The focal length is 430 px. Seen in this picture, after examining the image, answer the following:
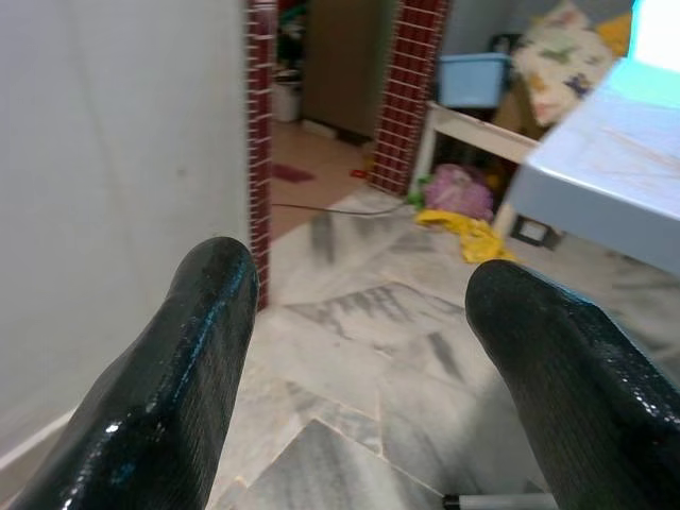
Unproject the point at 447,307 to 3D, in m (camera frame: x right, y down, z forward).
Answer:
(0.309, 0.155, 1.270)

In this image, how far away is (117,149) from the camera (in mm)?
666

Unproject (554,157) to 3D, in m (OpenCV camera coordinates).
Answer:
(0.178, -0.082, 0.362)

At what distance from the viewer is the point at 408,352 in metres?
1.111

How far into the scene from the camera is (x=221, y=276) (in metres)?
0.084

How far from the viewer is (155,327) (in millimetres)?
68

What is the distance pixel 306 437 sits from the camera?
0.894m

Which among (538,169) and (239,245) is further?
(538,169)

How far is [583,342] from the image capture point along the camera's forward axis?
0.219ft

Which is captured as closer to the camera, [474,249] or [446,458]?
[446,458]

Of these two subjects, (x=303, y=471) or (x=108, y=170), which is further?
(x=303, y=471)

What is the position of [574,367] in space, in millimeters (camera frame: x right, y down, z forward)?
(36, 17, 66)

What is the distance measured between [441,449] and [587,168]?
2.406ft

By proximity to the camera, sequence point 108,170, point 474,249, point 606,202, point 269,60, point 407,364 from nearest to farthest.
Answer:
1. point 606,202
2. point 108,170
3. point 269,60
4. point 407,364
5. point 474,249

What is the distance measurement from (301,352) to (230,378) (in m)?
1.013

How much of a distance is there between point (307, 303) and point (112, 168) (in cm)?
65.8

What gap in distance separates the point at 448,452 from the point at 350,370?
0.283 m

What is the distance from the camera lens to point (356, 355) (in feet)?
3.553

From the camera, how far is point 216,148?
84.3 cm

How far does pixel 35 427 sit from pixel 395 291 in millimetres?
906

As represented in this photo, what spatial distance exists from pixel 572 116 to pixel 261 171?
633 mm

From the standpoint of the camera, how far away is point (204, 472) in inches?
2.74

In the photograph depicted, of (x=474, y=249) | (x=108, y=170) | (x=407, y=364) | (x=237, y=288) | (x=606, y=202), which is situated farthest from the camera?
(x=474, y=249)
